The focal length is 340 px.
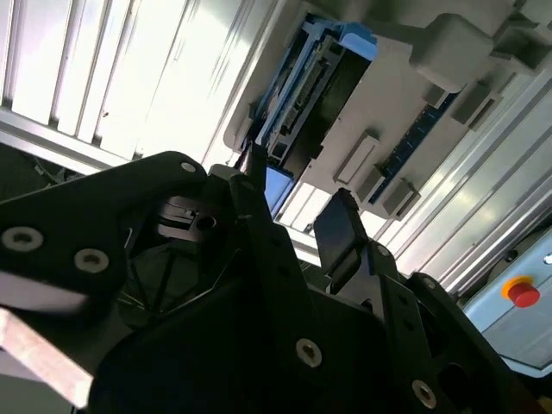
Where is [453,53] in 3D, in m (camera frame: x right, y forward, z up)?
(0.086, 0.163, 0.073)

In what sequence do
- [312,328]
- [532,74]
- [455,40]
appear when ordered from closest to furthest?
[312,328], [455,40], [532,74]

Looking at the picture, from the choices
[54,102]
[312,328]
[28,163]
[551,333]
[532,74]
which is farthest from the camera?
[28,163]

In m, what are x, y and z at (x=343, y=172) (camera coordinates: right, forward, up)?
(0.068, 0.339, 0.032)

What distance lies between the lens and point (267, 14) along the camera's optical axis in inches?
10.99

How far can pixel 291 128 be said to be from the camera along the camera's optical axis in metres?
0.171

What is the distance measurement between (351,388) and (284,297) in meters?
0.023

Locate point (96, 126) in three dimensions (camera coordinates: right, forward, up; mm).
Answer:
(-171, 325, 75)

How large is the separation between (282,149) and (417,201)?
0.222 meters

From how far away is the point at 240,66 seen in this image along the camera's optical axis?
0.300 m

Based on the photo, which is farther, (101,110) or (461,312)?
(101,110)

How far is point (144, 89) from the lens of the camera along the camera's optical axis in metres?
0.308

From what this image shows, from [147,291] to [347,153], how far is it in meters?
1.309

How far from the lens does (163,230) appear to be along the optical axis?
0.104 metres

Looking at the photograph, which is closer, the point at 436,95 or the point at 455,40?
the point at 455,40

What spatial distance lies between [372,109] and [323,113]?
0.166 m

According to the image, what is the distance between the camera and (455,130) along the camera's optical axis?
333mm

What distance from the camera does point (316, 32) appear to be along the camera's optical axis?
0.589 feet

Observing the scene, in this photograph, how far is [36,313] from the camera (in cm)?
6.2

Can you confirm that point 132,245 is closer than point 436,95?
Yes

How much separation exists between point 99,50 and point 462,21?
27.5cm

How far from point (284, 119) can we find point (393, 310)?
11.2cm

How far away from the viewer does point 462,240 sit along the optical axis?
16.33 inches
